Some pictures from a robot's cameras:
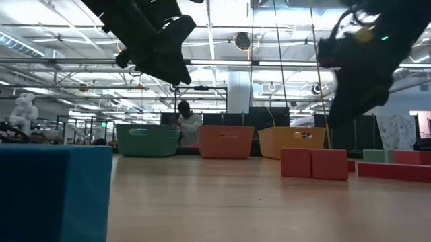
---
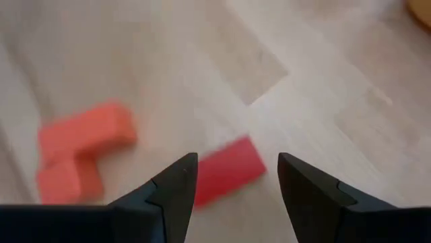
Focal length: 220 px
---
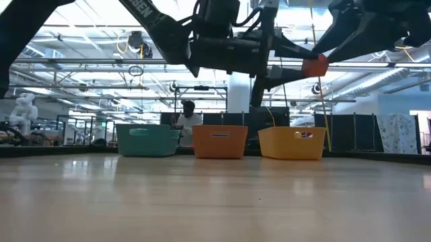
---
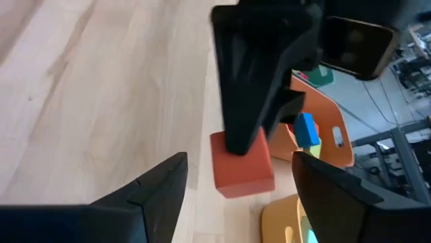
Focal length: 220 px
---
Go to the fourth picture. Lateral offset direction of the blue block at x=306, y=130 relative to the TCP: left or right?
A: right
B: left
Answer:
A
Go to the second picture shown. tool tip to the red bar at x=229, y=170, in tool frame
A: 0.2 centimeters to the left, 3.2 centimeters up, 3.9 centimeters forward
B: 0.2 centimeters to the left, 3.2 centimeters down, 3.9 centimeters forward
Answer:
B
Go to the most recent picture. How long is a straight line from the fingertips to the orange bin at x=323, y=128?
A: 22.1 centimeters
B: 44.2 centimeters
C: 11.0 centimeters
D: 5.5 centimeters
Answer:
B
